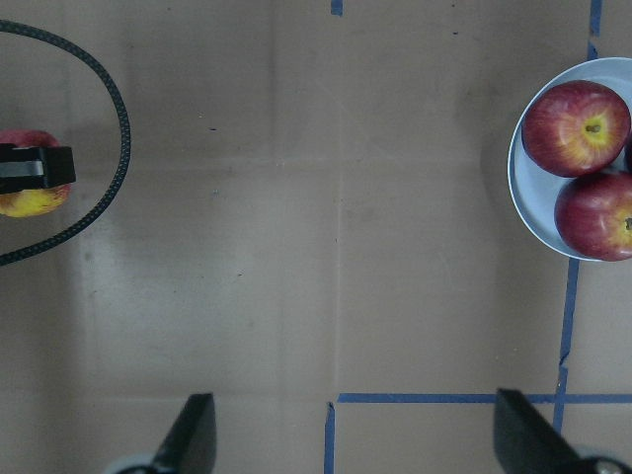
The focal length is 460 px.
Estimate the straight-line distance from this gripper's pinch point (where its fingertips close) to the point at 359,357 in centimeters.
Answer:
31.2

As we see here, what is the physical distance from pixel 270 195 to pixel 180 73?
0.453ft

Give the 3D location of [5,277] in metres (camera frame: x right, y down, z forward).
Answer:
(-0.307, 0.039, 0.450)

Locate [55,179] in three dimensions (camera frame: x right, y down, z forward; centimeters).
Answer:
(-18.1, -4.1, 31.7)

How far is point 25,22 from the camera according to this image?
0.41 m

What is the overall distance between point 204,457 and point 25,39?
1.447 ft

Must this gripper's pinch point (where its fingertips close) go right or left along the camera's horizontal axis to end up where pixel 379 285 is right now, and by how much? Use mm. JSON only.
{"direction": "right", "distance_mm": 50}

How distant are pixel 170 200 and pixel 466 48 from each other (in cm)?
31.1

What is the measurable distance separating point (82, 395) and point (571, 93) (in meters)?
0.53

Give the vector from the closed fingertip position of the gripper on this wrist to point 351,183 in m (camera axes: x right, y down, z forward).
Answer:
(0.020, -0.111, 0.278)

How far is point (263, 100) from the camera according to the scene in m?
0.43

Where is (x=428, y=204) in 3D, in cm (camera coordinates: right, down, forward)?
(10.7, -3.2, 44.1)

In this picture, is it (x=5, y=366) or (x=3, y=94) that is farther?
(x=5, y=366)

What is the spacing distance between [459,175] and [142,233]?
310 mm

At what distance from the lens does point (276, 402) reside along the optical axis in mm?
472

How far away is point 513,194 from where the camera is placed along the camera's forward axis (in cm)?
42.2

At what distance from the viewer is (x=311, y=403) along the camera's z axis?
0.47 meters

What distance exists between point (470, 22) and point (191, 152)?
28.4cm

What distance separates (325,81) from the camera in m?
0.42

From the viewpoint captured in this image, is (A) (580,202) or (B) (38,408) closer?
(A) (580,202)

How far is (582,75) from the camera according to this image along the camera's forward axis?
41.1cm

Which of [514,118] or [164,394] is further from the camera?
[164,394]

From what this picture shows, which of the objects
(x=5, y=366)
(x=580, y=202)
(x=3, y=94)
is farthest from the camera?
(x=5, y=366)

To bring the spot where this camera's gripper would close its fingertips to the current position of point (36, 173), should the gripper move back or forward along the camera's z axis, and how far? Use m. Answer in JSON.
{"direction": "forward", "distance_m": 0.145}

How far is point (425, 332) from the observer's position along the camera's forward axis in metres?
0.46

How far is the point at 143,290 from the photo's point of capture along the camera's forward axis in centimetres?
45.3

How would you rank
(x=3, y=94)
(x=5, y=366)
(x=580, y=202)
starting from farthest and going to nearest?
1. (x=5, y=366)
2. (x=3, y=94)
3. (x=580, y=202)
